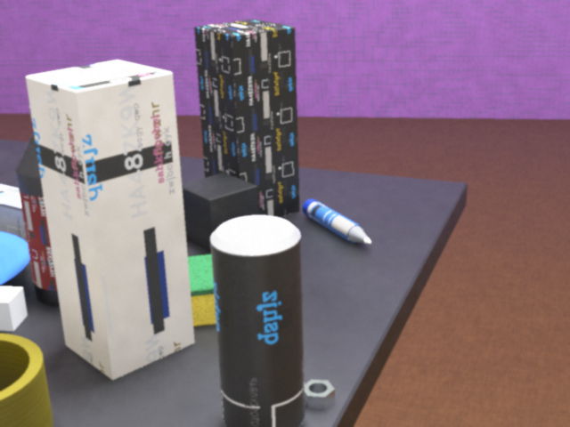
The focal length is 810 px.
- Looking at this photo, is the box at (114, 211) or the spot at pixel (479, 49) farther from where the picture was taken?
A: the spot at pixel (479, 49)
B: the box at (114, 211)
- A
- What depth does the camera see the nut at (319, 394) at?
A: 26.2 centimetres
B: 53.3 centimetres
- B
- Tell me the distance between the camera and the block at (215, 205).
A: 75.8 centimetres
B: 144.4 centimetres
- A
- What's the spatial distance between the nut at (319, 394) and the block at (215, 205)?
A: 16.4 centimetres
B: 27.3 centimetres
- B
